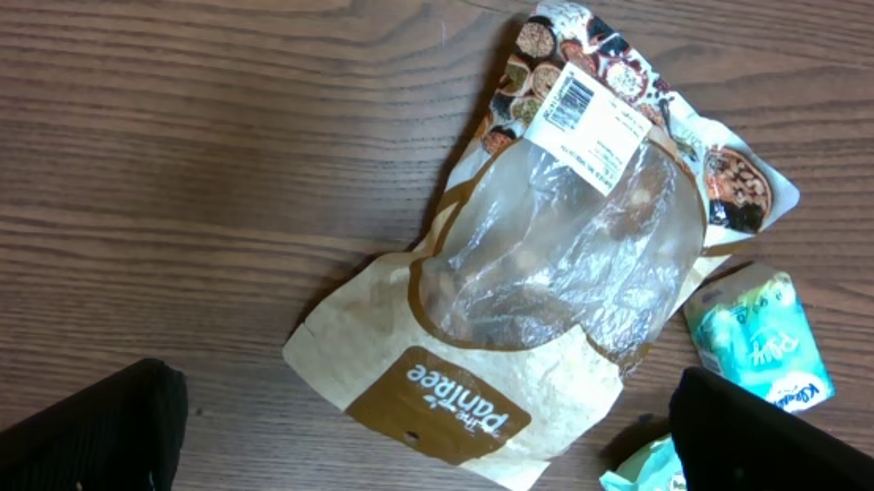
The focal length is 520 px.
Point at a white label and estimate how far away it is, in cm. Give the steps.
Location: (588, 128)
Edges: (546, 97), (630, 159)
Apparent span = sqrt((630 - 546)**2 + (159 - 97)**2) = 104 px
Actual span ~ 4.5 cm
Distance from the camera = focal length * actual span / apparent span = 520 * 4.5 / 104 = 22.5 cm
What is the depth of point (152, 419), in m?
0.087
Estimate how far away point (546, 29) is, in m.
0.227
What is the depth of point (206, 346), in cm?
25.9
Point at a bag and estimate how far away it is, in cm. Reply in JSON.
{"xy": [473, 346], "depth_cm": 22.1}
